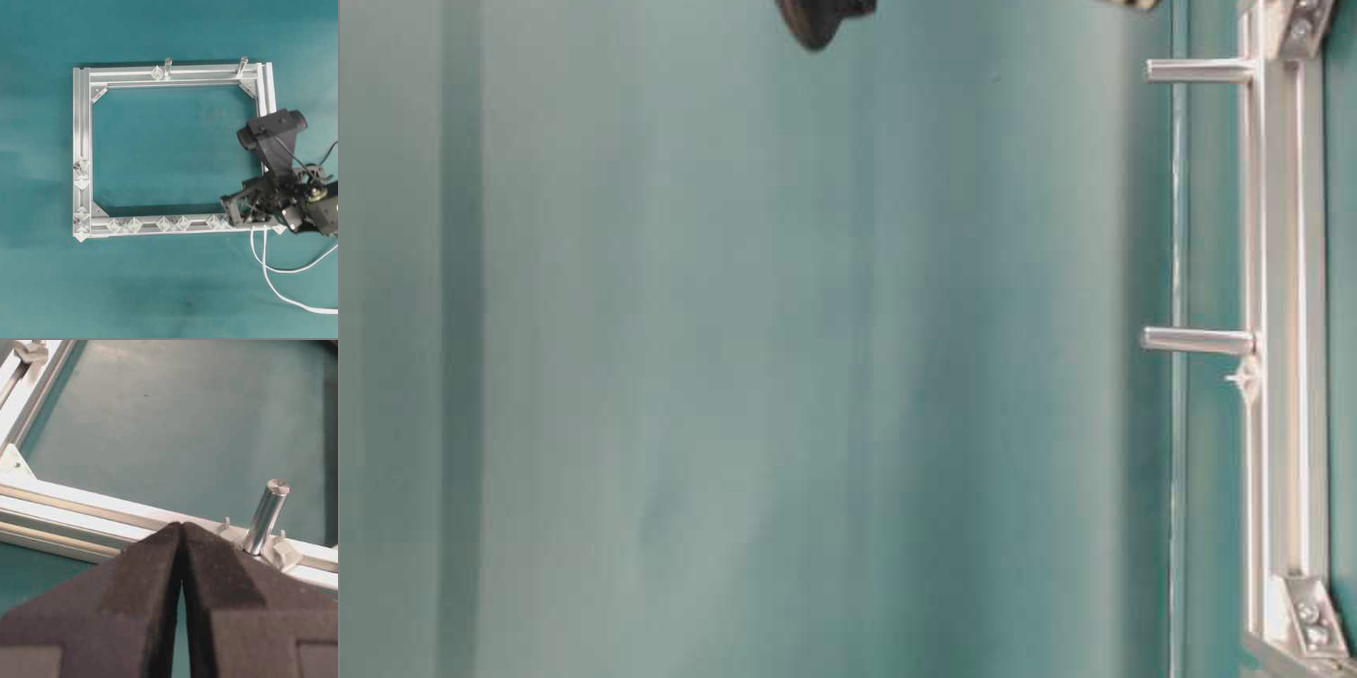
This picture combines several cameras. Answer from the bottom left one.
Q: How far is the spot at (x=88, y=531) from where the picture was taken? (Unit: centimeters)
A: 32.8 centimeters
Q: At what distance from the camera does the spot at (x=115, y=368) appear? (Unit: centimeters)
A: 48.2 centimeters
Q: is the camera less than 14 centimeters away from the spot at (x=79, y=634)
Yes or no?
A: yes
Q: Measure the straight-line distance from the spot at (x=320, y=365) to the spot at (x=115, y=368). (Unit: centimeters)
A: 19.7 centimeters
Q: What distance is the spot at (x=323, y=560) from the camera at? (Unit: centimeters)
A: 33.9 centimeters
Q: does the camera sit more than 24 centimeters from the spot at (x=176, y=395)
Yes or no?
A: yes
